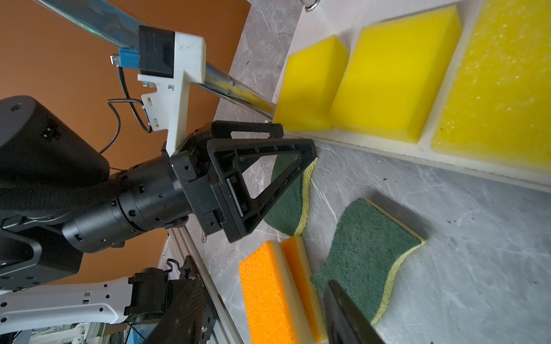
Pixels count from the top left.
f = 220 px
which is deeper point 353,237 or point 426,158
Return JSON. Answer: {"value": "point 353,237"}
Tell me if point 310,30 is farther away than point 144,57. Return JSON. Answer: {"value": true}
How far apart, point to point, are point 499,68 and point 49,66? In inches, please. Return JSON. Answer: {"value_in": 30.6}
